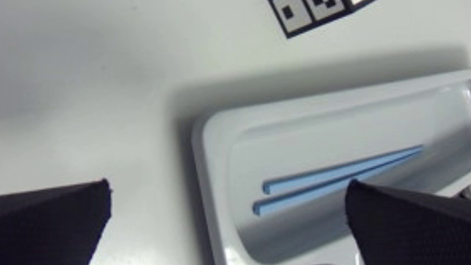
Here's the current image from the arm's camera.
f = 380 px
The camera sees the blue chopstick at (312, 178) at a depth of 23.6 cm.
